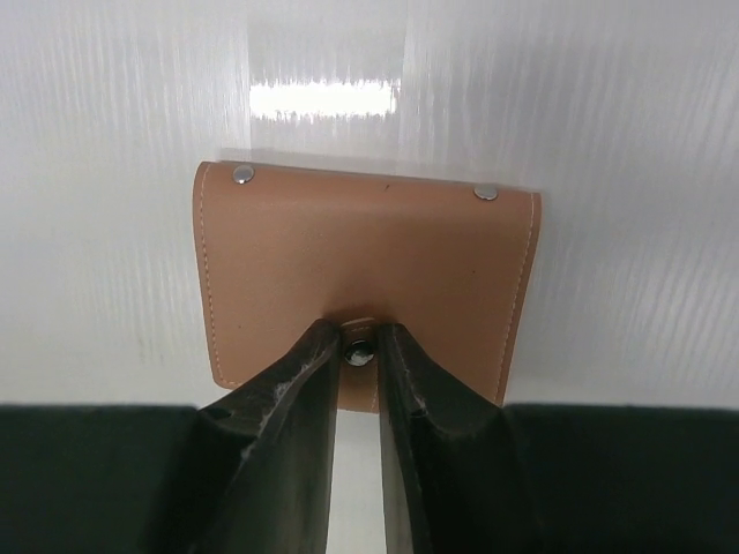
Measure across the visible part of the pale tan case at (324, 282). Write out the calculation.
Physical span: about 10.1 cm
Opposite edges: (200, 272), (522, 299)
Span in the image = sqrt((522 - 200)^2 + (299 - 272)^2) = 323 px
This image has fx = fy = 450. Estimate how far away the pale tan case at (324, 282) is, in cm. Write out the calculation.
Depth = focal length * physical span / span in the image = 450 * 10.1 / 323 = 14.1 cm
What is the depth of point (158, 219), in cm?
15.7
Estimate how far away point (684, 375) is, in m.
0.16
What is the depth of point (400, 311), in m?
0.14
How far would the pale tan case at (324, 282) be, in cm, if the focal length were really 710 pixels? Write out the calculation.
Depth = focal length * physical span / span in the image = 710 * 10.1 / 323 = 22.2 cm
